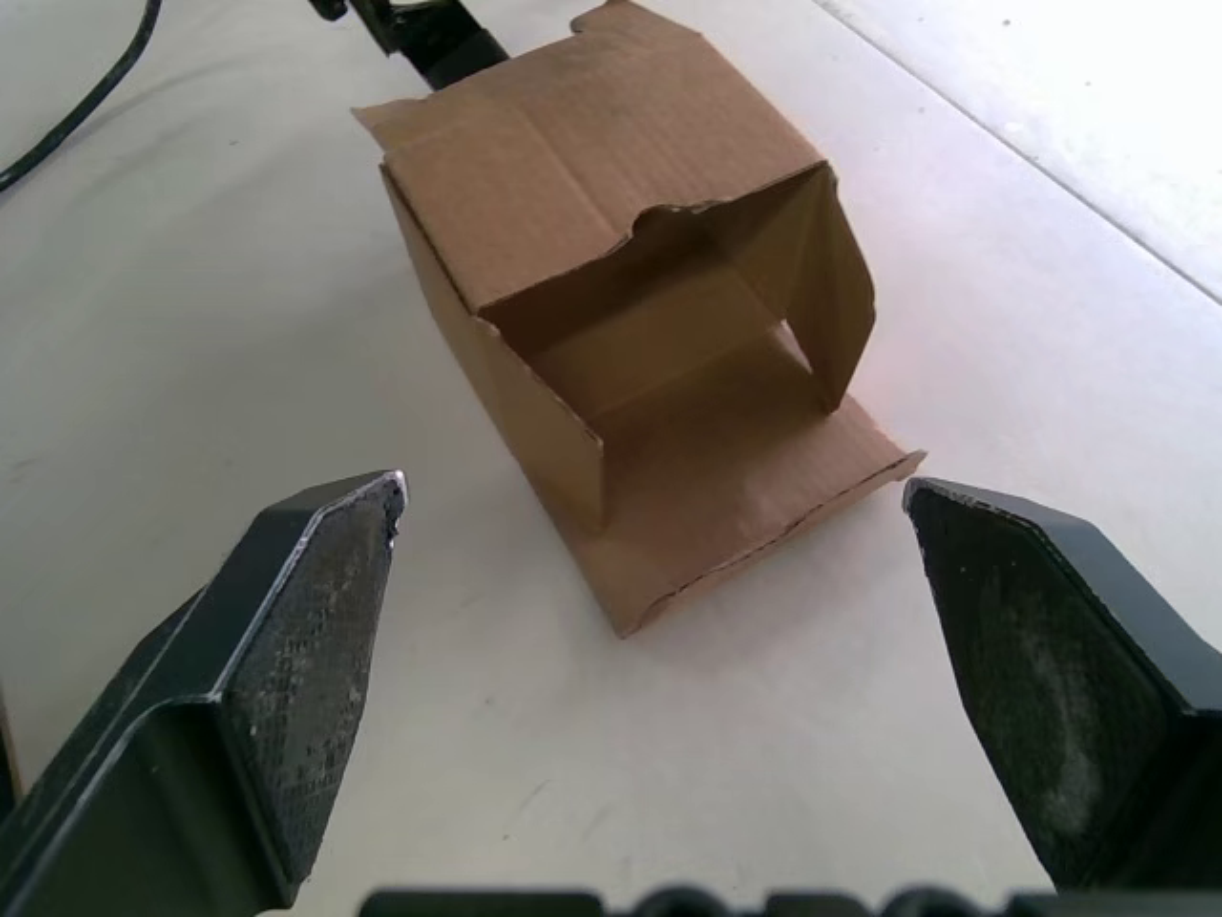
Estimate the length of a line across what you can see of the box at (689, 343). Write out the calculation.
Actual size ≈ 16.0 cm
Edge pixels: (525, 56), (797, 532)
Size in pixels = √((797 - 525)² + (532 - 56)²) = 548 px
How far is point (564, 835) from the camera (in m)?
0.182
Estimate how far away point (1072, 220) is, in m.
0.269
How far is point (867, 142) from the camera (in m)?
0.295
